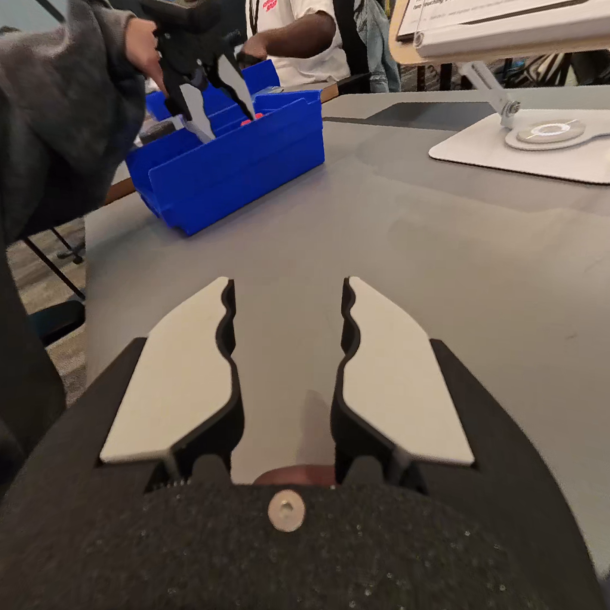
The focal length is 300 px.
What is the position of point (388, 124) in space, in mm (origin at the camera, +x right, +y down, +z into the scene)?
(152, -339, 570)

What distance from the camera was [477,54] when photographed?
298 mm

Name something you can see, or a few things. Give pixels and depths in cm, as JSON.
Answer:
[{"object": "grey sleeve", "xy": [28, 106], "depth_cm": 35.2}, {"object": "white stand", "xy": [537, 149], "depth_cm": 35.3}, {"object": "bare grey table", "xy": [475, 273], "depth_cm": 25.0}, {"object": "blue bin", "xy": [234, 172], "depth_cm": 42.6}]

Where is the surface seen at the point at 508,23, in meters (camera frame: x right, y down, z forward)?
(0.166, -0.233, 0.256)

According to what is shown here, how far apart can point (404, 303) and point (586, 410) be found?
4.69 inches

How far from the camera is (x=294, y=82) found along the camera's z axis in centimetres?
123.4

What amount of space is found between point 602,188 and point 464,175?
0.123 meters

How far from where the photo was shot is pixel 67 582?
0.132ft

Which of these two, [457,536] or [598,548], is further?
[598,548]

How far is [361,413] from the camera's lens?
7.1 cm

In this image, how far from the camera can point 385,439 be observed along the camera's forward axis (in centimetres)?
6.5

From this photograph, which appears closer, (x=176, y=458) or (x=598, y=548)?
(x=176, y=458)

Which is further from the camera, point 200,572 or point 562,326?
point 562,326

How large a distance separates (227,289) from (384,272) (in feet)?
0.636

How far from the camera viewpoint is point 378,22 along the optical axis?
116.7 cm

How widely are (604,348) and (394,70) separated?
1492mm

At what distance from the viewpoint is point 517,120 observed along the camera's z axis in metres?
0.421

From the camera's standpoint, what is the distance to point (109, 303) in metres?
0.357
